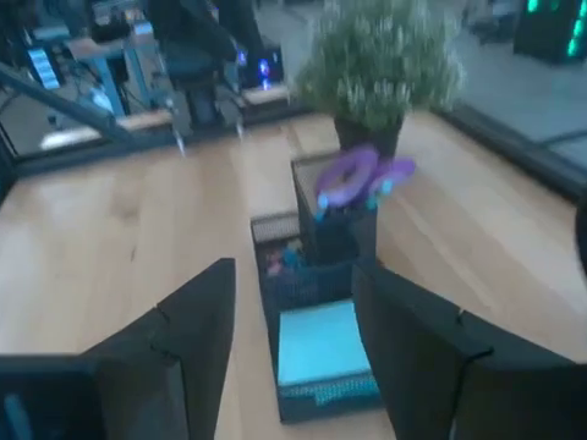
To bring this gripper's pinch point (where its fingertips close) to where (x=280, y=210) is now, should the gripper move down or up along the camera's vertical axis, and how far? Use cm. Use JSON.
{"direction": "up", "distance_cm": 3.0}

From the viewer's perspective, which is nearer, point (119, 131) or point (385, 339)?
point (385, 339)

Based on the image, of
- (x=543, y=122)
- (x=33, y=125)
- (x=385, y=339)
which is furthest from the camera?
(x=543, y=122)

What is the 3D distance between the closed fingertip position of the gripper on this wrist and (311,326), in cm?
23.6

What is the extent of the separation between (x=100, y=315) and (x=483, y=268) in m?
0.372

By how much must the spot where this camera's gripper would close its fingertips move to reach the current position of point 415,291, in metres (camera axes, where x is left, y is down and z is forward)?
(-0.025, -0.003, -0.022)

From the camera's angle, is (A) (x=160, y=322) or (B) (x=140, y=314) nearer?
(A) (x=160, y=322)

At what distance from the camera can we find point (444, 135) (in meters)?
0.605

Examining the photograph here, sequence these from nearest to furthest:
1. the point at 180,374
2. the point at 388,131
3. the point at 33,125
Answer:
the point at 180,374 < the point at 388,131 < the point at 33,125

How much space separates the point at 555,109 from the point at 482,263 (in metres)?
2.461

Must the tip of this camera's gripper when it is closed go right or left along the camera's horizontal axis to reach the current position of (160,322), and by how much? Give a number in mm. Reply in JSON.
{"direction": "left", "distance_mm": 24}

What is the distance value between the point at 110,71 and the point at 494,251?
76.00 inches

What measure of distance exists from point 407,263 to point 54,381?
392 mm

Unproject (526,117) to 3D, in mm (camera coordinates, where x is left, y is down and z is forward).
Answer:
(-1288, -568, 2318)

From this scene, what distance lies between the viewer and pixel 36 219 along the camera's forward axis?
0.545 m

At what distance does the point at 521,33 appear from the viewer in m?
3.101

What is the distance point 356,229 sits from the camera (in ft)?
1.059

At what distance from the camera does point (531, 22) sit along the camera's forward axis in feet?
9.878

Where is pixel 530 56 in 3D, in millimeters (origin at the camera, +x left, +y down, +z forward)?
(-1744, -1211, 3089)

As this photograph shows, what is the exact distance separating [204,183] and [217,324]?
50.6 cm

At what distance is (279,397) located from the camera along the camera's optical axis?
276 millimetres

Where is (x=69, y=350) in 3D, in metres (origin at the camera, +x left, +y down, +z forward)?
(0.209, 0.122, 0.351)

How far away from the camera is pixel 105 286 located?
0.415m

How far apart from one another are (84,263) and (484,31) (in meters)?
4.001

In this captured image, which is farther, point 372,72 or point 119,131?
point 119,131

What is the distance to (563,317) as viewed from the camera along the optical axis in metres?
0.334

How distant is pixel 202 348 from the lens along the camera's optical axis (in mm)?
72
